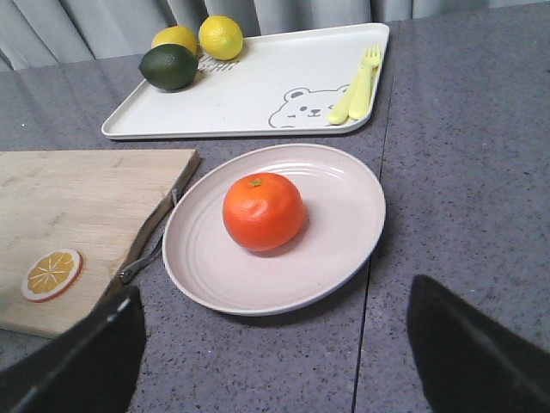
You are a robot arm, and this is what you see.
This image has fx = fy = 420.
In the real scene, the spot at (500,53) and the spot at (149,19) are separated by 59.2 centimetres, point to point.
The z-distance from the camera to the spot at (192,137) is 53.9 centimetres.
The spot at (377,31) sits 61.4 centimetres from the camera.
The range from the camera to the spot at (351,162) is 38.9 centimetres.
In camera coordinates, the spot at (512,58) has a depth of 48.5 centimetres.
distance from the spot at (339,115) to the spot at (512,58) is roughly 20.9 centimetres
